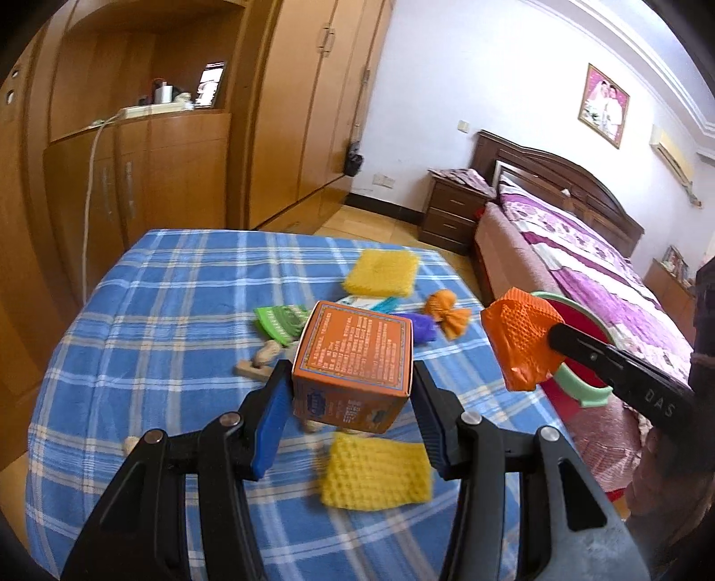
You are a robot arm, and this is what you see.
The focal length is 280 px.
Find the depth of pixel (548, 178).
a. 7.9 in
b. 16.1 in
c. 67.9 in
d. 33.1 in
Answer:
c.
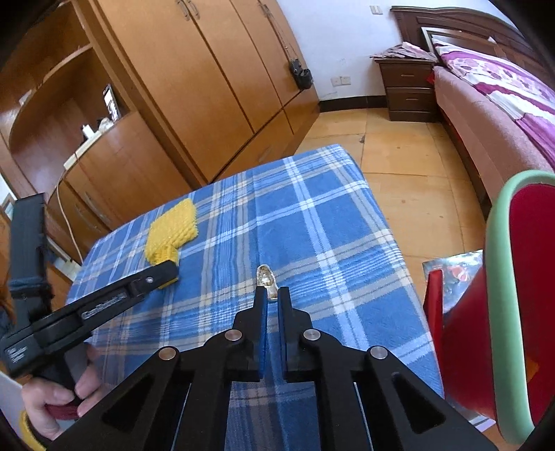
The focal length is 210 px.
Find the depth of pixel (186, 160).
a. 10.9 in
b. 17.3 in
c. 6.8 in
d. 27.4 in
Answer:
d.
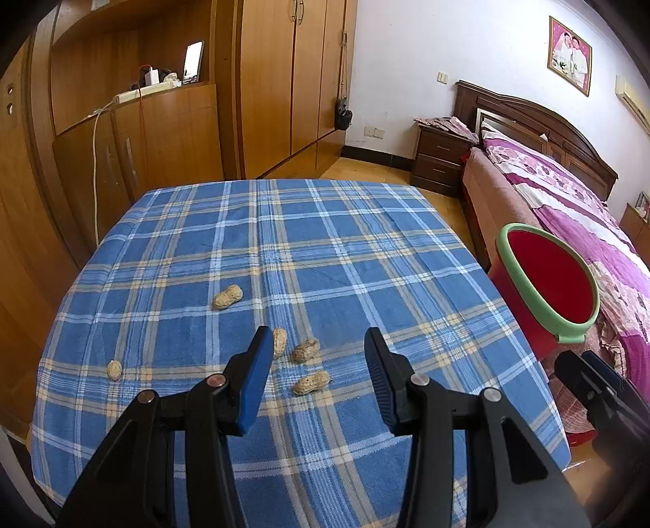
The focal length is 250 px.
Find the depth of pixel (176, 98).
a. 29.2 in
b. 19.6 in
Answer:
b.
